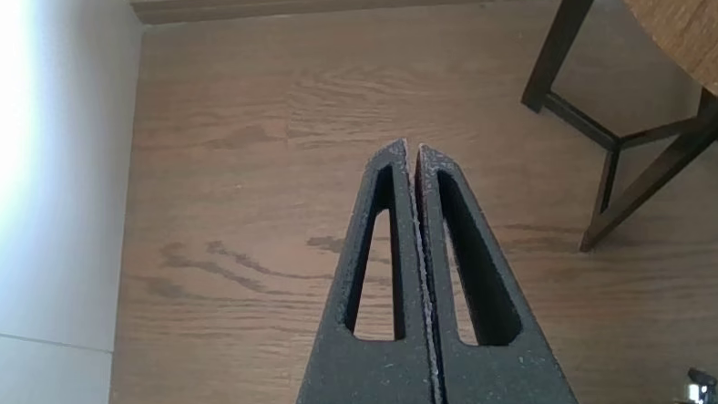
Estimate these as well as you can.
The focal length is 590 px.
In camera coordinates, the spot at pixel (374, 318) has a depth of 81.1 centimetres.
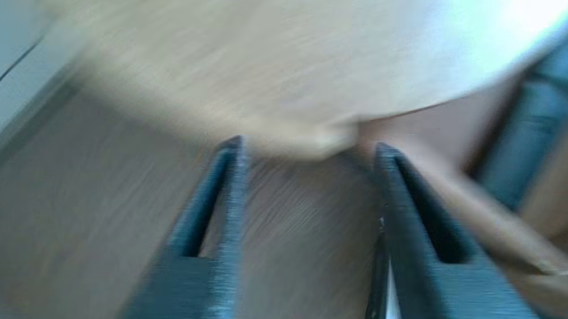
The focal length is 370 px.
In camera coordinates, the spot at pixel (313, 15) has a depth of 21.9 centimetres.
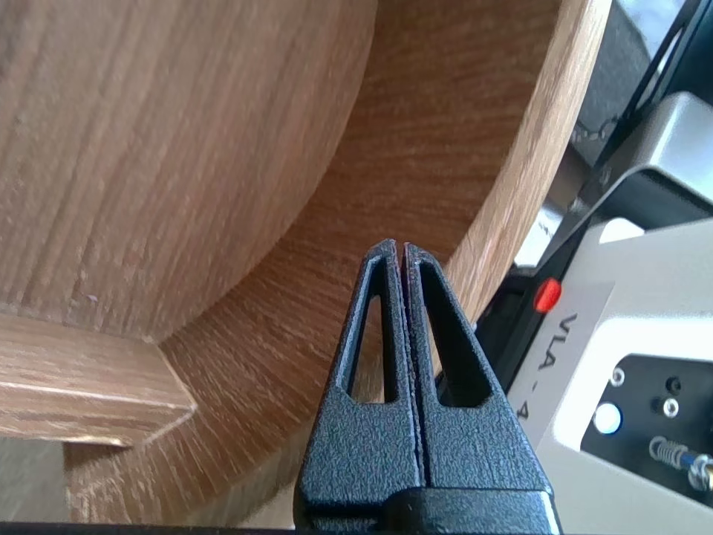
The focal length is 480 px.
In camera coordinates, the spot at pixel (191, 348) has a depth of 16.5 centimetres.
